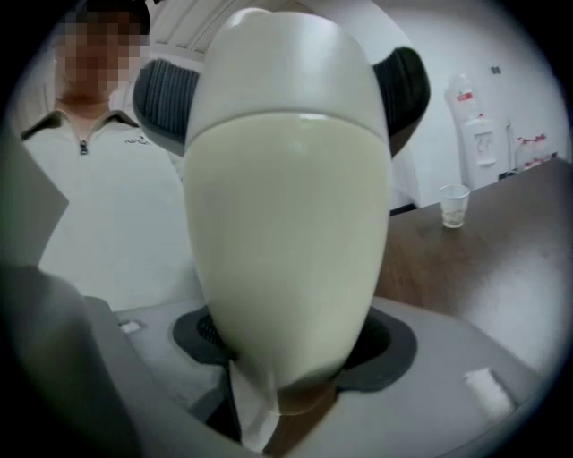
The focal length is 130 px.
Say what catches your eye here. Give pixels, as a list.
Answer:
- cream bottle (286, 241)
- lid (286, 63)

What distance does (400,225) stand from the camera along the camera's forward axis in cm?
32.1

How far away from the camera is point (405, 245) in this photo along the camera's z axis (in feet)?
0.863

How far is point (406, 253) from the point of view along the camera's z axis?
246mm

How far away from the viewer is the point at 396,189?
1.169 metres

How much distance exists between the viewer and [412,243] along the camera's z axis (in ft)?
0.831
